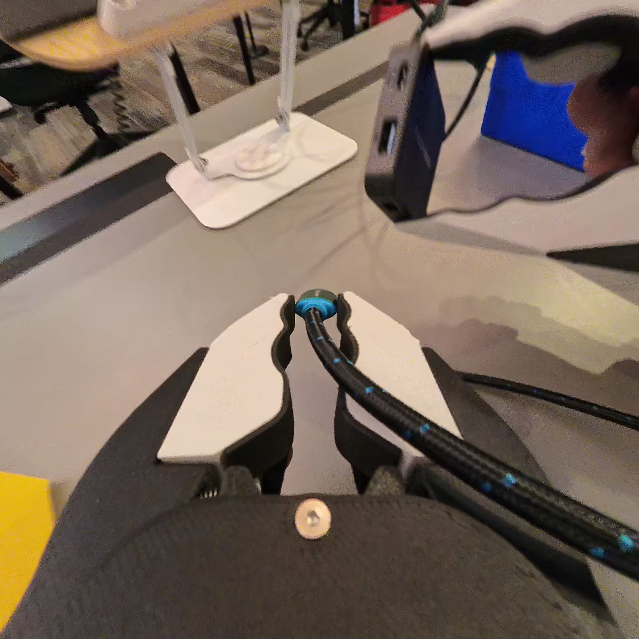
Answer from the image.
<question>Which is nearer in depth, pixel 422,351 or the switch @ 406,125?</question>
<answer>pixel 422,351</answer>
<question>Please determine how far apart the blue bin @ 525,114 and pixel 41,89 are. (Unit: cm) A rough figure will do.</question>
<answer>182 cm</answer>
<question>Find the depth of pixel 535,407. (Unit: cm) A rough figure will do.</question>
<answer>19 cm</answer>
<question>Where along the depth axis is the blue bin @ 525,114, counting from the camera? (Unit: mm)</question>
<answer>310 mm</answer>
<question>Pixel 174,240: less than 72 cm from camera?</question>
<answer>yes</answer>
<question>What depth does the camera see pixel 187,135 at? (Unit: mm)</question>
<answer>317 mm</answer>
